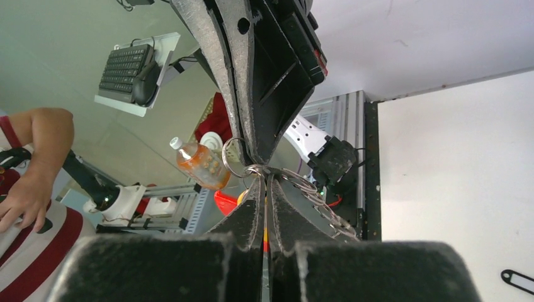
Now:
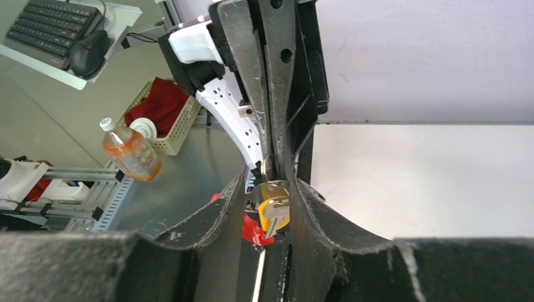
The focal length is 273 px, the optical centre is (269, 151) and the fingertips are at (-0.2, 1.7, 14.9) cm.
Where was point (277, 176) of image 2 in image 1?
[250, 161]
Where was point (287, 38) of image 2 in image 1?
[240, 6]
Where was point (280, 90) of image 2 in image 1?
[241, 65]
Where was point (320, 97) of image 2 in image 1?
[311, 64]
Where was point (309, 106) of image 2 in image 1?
[299, 76]
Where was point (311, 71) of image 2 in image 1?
[288, 36]
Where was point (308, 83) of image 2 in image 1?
[290, 52]
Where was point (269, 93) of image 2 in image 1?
[233, 72]
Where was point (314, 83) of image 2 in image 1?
[298, 50]
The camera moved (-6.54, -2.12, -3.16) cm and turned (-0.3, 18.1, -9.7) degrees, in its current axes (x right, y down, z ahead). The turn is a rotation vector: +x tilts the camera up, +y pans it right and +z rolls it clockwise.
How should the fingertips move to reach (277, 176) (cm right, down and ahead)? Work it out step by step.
Match in image 1: (250, 161)
Lens distortion: small
Corrected for the turn = (250, 161) rotated by (0.3, -18.1, 9.7) degrees = (157, 149)
Shift in x = 157 - 277 = -120 px
Pixels from centre = 157 - 269 = -112 px
Depth = (focal length * move right - pixels from centre * move ahead) / shift = (273 * (-6.54) - (-112) * (-3.16)) / (-120) = (-1785.42 - 353.92) / (-120) = -2139.34 / (-120) = 17.8 cm
Right of the camera = (x - centre x) * depth / focal length = (277 - 269) * 17.8 / 273 = 0.5 cm
Down from the camera = (y - centre y) * depth / focal length = (176 - 151) * 17.8 / 273 = 1.6 cm
Offset = (right, down, depth) - fingertips = (0.5, 1.6, 17.8) - (-0.2, 1.7, 14.9) = (0.7, -0.1, 2.9) cm
Between the fingers? no
